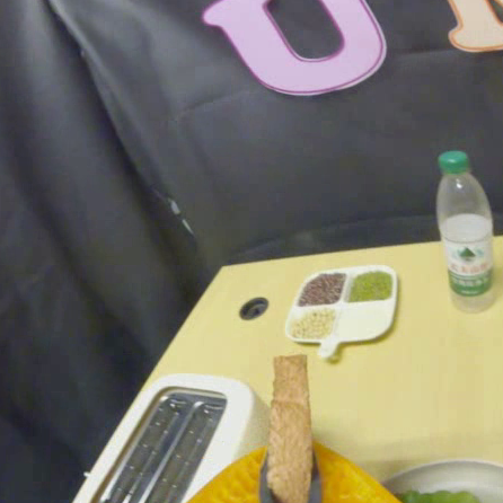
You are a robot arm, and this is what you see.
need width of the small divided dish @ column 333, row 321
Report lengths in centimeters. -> 15.7
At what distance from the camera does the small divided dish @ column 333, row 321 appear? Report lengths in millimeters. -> 497
